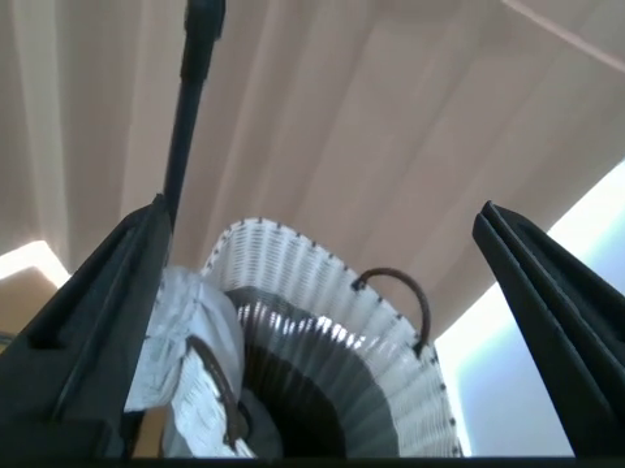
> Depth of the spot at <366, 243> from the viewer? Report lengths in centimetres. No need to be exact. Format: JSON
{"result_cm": 104}
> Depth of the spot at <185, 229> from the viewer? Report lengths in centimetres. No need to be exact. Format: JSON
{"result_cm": 95}
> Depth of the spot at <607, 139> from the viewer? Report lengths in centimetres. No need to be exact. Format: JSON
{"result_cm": 81}
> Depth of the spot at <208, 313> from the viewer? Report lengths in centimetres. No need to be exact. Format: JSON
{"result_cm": 48}
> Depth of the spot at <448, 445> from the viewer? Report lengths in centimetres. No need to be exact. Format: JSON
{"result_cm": 58}
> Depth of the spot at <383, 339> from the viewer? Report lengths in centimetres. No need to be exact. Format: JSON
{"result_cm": 67}
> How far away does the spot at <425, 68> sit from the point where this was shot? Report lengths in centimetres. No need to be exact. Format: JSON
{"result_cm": 74}
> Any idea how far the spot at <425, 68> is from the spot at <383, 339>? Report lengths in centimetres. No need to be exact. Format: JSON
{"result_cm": 46}
